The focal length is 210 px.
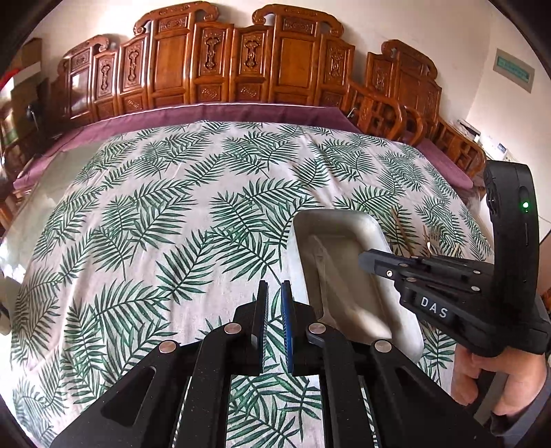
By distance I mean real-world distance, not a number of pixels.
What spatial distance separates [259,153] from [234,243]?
0.24m

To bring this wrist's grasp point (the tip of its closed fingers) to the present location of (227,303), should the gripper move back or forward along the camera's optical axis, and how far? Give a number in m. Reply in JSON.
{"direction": "forward", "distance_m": 0.097}

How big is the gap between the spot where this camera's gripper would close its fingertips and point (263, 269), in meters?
0.13

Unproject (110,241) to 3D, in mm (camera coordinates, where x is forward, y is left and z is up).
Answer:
(252, 252, -10)

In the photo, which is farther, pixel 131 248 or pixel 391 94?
pixel 391 94

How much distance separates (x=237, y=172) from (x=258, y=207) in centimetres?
10.3

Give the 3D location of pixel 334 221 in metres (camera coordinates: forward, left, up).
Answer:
(0.280, -0.080, 0.018)

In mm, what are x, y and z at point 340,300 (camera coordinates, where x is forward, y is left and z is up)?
(240, -79, -79)

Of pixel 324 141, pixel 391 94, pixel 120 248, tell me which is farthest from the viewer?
pixel 391 94

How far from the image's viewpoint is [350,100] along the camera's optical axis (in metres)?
0.99

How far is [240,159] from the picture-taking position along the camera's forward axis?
408mm

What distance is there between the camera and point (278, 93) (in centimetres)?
99.5

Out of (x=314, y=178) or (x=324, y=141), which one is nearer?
(x=314, y=178)

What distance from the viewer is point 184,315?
0.21m

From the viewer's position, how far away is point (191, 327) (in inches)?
8.01

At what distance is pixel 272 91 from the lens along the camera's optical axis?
0.98 m

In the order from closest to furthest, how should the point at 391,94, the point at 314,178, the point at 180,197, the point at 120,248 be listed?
the point at 120,248 < the point at 180,197 < the point at 314,178 < the point at 391,94

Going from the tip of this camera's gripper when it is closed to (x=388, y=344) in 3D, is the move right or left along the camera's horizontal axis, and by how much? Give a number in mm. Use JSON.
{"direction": "right", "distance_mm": 44}

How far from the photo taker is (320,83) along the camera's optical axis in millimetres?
966

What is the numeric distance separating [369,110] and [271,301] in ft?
3.28

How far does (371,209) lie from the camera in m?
0.36

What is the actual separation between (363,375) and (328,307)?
0.571ft

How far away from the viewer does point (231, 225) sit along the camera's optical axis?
0.30 meters

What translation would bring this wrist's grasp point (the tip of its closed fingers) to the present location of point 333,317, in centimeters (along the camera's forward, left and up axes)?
(9.5, -6.8, -6.0)

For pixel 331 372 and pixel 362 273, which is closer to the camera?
pixel 331 372

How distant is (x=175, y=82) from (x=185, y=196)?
102.2 centimetres

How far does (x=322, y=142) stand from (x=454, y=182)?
0.91 m
